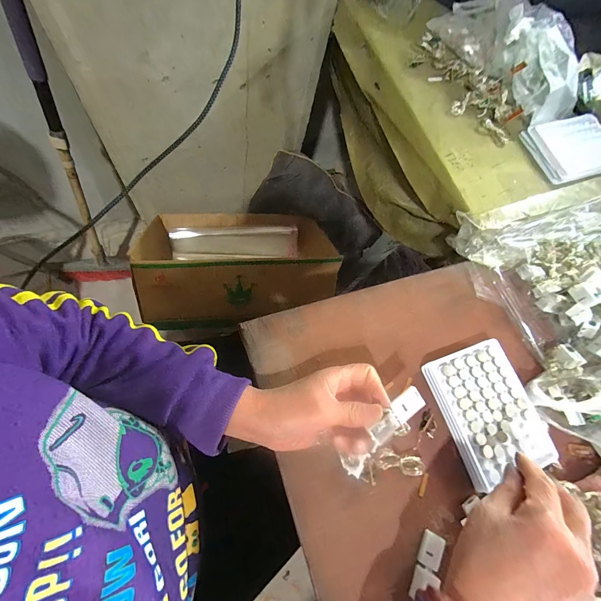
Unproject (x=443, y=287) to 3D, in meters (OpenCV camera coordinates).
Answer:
(0.179, -0.018, 0.396)

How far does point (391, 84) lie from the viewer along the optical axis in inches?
18.11

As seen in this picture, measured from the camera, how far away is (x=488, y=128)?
0.449 metres

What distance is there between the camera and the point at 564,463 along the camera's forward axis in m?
0.369

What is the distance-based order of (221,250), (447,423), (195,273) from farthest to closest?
(221,250)
(195,273)
(447,423)

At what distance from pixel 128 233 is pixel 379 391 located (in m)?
1.198

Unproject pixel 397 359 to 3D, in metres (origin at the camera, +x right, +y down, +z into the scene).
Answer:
(0.109, 0.066, 0.356)

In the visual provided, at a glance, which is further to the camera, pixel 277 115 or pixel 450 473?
pixel 277 115

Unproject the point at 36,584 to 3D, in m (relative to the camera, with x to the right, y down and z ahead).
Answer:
(-0.135, 0.144, 0.151)

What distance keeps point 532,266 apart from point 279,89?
1.873 ft

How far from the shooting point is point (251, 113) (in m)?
0.644

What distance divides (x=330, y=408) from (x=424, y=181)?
0.344m

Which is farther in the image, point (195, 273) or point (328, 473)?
point (195, 273)

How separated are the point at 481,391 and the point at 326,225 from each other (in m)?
0.643

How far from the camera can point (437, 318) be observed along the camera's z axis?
1.258 ft

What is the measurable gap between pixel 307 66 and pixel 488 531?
745mm

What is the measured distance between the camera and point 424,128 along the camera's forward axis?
1.410ft

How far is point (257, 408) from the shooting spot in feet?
0.874

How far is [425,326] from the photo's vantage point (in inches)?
14.77

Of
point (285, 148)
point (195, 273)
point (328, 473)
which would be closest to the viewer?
point (328, 473)

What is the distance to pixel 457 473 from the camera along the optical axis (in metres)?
0.332

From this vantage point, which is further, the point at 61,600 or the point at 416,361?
the point at 416,361

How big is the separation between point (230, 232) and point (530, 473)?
0.765 meters
